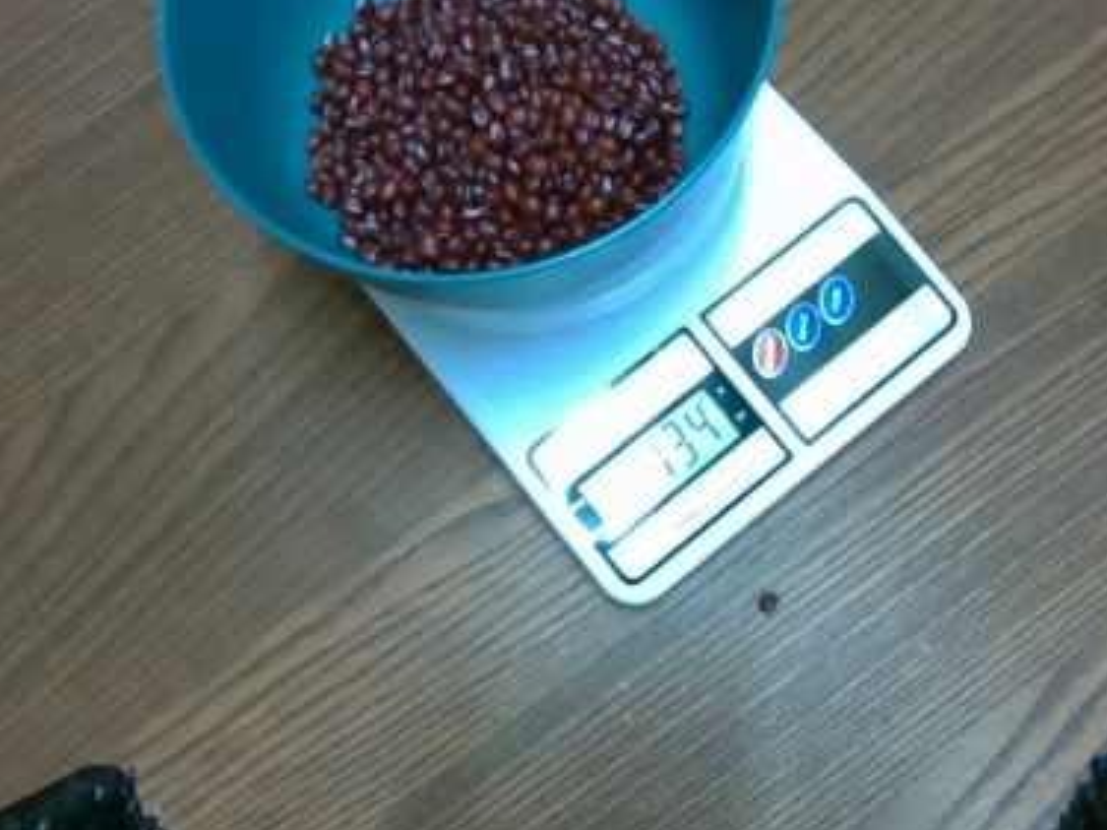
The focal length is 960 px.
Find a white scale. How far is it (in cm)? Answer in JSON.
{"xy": [804, 335], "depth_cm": 31.3}
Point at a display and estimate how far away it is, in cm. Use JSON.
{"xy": [680, 435], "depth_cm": 30.9}
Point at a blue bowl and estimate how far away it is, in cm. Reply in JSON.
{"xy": [470, 98], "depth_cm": 29.7}
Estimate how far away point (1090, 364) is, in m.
0.324
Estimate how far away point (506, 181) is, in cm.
28.8
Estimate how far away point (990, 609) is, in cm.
30.9
